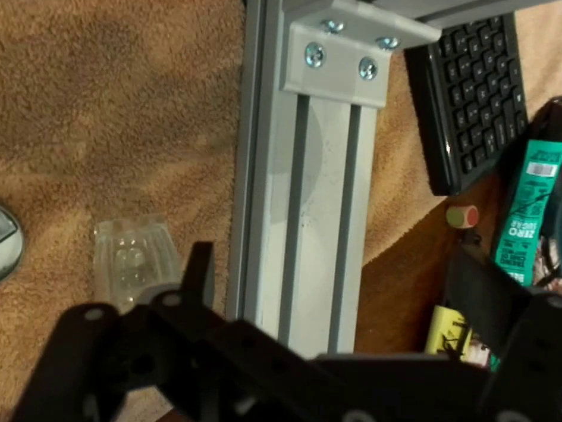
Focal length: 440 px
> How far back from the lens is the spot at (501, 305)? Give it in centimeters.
13.3 centimeters.
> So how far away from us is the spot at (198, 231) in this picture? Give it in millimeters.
257 millimeters.
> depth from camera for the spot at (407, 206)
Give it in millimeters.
358 millimeters.
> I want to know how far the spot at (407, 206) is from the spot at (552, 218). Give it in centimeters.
17.0 centimeters.
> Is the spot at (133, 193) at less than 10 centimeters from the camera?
Nope.
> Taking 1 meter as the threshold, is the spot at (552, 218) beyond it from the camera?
Nope.
